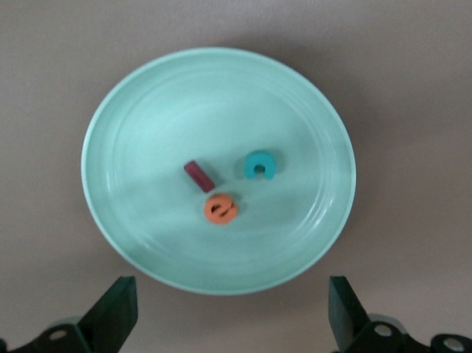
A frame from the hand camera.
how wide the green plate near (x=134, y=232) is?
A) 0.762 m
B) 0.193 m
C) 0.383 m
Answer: B
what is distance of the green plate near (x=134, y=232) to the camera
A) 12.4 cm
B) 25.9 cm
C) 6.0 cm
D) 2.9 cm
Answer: B
